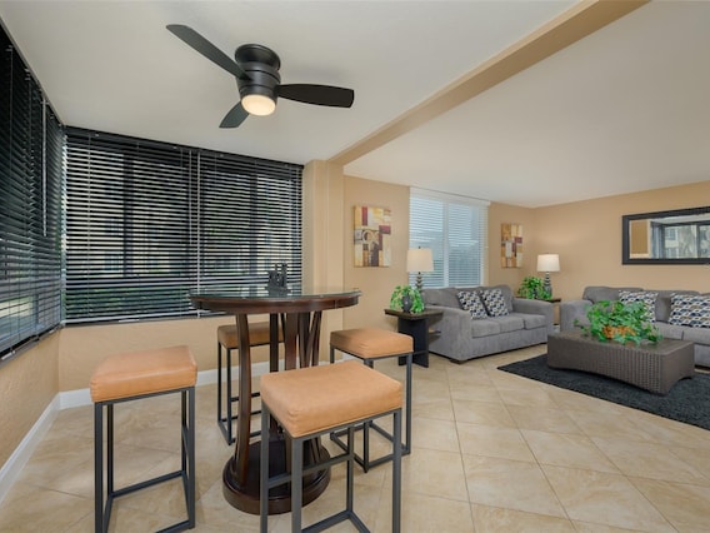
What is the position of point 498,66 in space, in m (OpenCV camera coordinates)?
(0.78, -1.09, 1.87)

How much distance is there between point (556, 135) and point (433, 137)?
1122 millimetres

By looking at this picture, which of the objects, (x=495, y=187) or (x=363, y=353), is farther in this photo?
(x=495, y=187)

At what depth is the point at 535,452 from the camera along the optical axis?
215cm

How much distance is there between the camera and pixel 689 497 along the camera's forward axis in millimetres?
1755

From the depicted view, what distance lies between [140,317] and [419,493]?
2736 mm

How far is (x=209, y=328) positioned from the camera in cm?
337

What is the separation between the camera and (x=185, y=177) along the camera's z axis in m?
3.26

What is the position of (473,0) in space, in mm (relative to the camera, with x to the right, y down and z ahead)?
(513, -1158, 1484)

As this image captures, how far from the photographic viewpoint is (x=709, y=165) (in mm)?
3971

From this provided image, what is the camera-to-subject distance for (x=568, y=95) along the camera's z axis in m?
2.42

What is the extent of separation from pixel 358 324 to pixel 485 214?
10.4 feet

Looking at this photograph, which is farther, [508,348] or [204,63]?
[508,348]

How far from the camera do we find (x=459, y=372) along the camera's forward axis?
3.77 m

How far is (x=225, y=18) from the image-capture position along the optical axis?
1.58m

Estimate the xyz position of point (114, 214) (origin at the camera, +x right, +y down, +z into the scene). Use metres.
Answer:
(-2.14, -0.46, 2.95)

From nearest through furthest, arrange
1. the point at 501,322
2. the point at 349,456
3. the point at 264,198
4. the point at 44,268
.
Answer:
the point at 349,456, the point at 44,268, the point at 264,198, the point at 501,322

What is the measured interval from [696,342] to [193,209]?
572cm

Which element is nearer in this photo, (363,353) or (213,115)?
(363,353)

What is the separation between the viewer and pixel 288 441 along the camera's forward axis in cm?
164

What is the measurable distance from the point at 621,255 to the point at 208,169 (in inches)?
237

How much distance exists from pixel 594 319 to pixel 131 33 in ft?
14.6

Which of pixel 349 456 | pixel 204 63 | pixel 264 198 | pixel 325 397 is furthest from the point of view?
pixel 264 198
